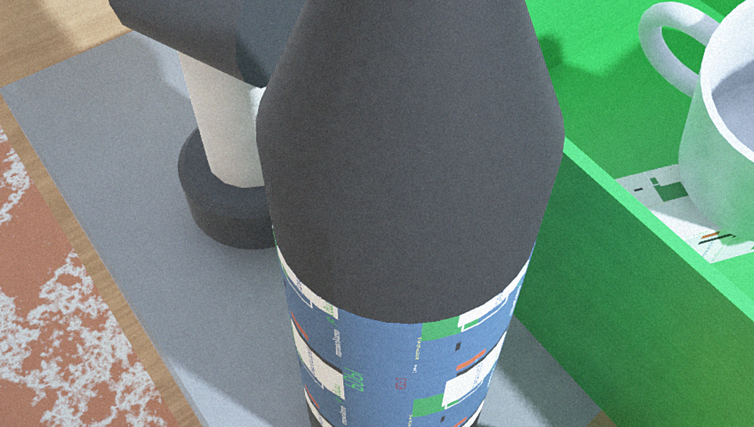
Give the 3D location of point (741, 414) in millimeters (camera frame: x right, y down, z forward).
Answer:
(123, 68, 253)

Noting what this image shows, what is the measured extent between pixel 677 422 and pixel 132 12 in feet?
0.858

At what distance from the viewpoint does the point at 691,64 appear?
18.08 inches

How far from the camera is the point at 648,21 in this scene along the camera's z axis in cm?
32.4

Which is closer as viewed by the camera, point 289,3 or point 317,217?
point 317,217

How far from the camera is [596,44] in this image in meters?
0.470

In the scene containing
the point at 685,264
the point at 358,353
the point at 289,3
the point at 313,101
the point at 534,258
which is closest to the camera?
the point at 313,101

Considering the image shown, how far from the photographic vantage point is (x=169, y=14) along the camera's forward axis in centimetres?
27.6

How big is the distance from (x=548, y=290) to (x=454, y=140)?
18.7cm

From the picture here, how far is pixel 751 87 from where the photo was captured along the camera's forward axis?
358mm

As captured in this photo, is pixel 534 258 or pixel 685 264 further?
pixel 534 258

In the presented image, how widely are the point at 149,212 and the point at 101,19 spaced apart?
9.36 inches

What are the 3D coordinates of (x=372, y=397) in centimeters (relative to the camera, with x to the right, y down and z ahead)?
(-0.2, 5.8, 23.5)

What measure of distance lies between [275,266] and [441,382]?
16.8cm

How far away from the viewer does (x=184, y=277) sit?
0.373 meters

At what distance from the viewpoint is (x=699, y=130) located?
30.1cm

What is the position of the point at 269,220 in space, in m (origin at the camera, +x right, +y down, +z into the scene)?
(-0.052, 0.003, 0.361)

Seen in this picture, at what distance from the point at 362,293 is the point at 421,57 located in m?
0.066

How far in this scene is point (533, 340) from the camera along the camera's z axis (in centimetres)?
35.5

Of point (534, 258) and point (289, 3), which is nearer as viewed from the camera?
point (289, 3)

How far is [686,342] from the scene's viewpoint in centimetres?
25.9

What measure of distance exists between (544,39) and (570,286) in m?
0.179

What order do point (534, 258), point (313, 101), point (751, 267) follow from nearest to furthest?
point (313, 101)
point (534, 258)
point (751, 267)
